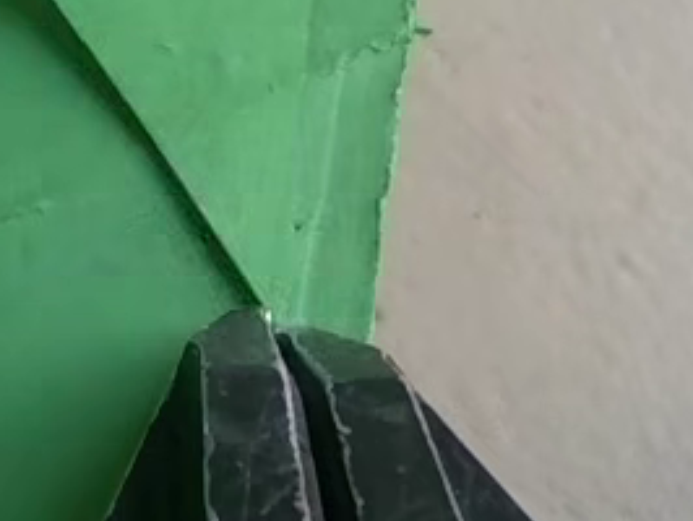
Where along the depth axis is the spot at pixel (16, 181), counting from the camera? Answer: 11.0cm
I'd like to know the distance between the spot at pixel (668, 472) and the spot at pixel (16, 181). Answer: 7.4cm
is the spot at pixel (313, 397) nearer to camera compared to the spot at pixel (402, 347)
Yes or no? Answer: yes
